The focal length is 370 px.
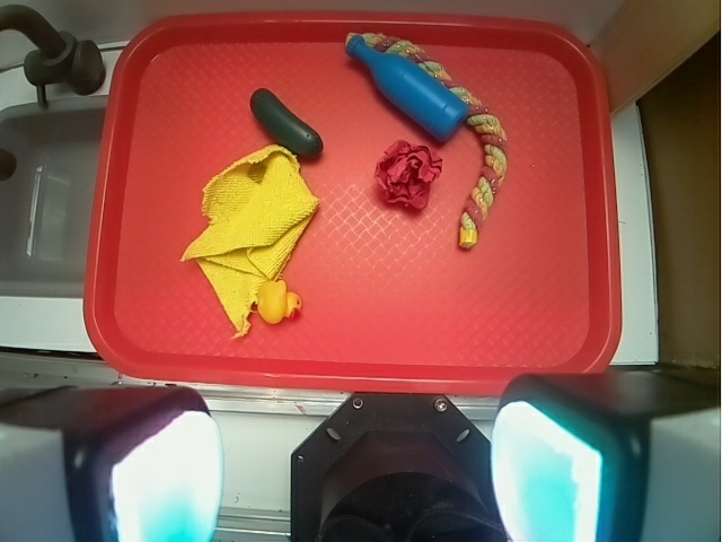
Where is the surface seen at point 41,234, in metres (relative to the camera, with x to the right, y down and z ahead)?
(-0.263, -0.037, 0.306)

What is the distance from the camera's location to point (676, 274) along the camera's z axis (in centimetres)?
27.1

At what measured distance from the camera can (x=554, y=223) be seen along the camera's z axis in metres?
0.29

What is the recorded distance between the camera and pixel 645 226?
0.29m

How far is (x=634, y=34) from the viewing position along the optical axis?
25.4 centimetres

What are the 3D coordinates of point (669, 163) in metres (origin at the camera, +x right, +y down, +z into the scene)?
(0.261, -0.090, 0.272)

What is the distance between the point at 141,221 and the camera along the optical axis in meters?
0.30

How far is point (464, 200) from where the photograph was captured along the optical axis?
295 mm

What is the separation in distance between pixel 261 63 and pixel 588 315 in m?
0.34

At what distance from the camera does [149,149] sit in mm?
306

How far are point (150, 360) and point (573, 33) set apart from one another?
1.463 ft

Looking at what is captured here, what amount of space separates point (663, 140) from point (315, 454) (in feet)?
1.21

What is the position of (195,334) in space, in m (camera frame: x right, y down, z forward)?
(-0.117, 0.046, 0.293)

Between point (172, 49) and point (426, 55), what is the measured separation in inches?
8.71

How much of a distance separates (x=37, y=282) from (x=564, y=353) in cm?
44.0

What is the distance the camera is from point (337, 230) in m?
0.29

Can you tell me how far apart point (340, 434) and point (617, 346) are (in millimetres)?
221

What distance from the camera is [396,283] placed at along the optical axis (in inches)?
11.45
